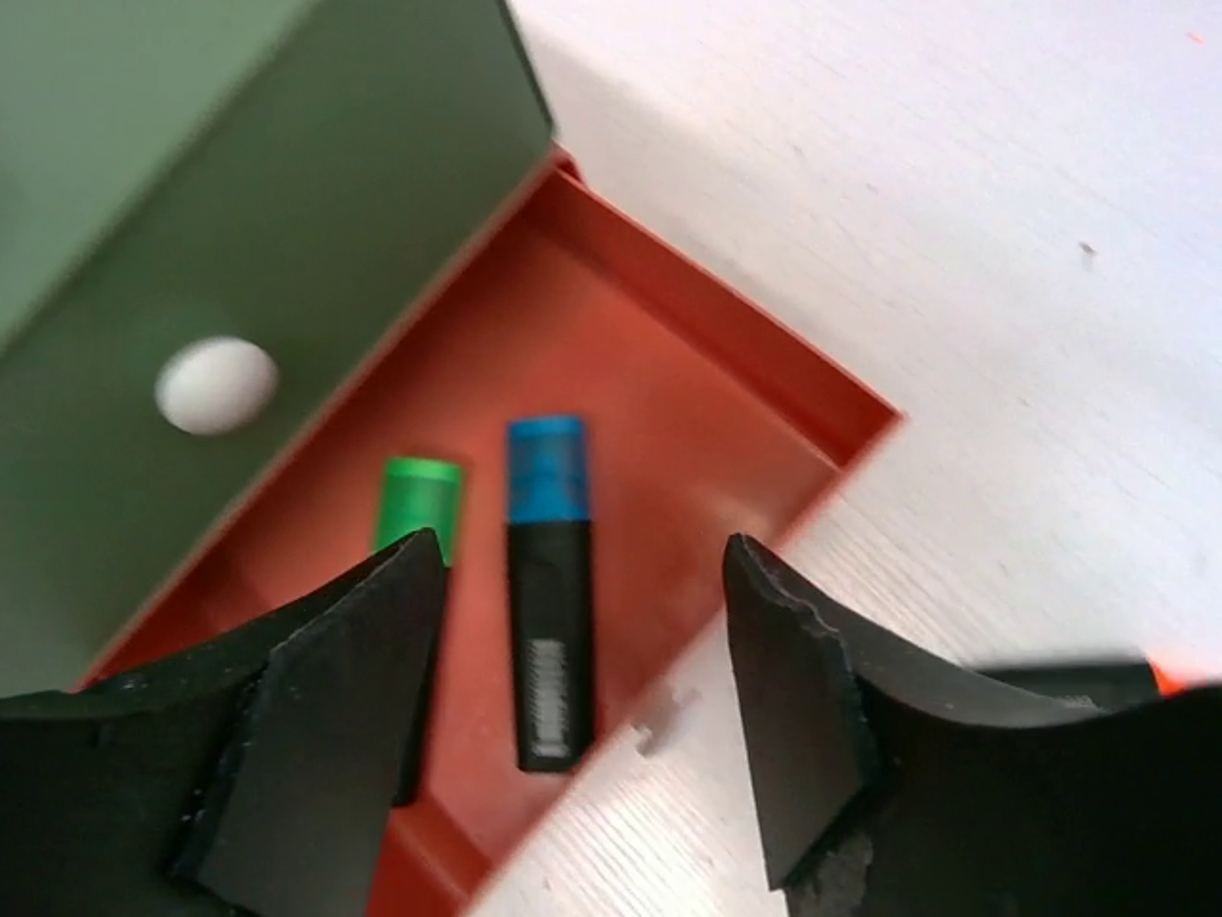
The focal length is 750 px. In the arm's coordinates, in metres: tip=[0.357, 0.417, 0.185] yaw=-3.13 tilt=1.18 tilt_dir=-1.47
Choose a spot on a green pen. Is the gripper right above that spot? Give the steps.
Green pen: pixel (422, 488)
Going straight down, the gripper lands at: (650, 599)
Error right in the picture ≈ -0.069 m
Error up in the picture ≈ 0.034 m
Picture right, in the arm's axes = (cos(yaw), sin(yaw)) = (cos(-3.13), sin(-3.13)) = (-1.000, -0.012)
Picture up, in the arm's axes = (-sin(yaw), cos(yaw)) = (0.012, -1.000)
Move = error right * picture right + error up * picture up = -0.069 * (-1.000, -0.012) + 0.034 * (0.012, -1.000) = (0.069, -0.033) m
Goal = tip + move = (0.357, 0.417) + (0.069, -0.033) = (0.426, 0.384) m
Distance to move = sqrt(0.069^2 + (-0.033)^2) = 0.076 m
Lined up (within 0.02 m)? 0.076 >= 0.02, so no
